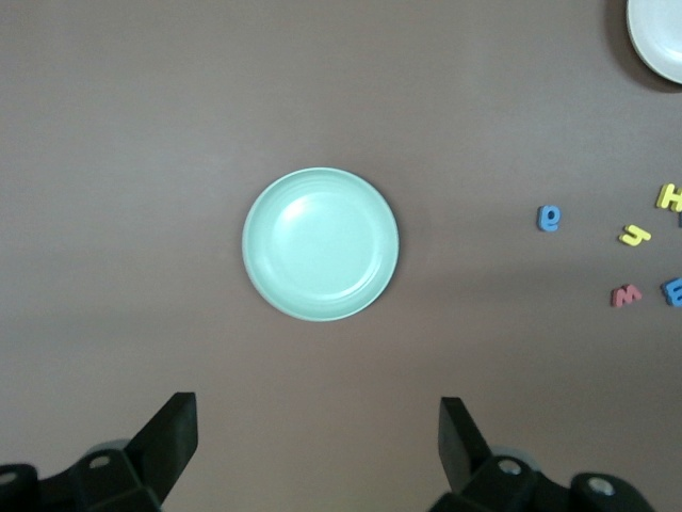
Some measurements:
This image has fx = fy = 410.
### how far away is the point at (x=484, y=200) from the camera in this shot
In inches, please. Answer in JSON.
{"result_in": 21.6}

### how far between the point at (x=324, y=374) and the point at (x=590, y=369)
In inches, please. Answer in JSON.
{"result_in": 15.0}

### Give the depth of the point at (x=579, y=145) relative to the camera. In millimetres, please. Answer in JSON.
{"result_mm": 537}

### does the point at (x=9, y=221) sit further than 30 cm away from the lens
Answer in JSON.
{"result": true}

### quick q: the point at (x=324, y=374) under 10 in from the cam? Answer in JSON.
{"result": false}

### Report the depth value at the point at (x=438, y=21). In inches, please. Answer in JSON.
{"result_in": 20.3}

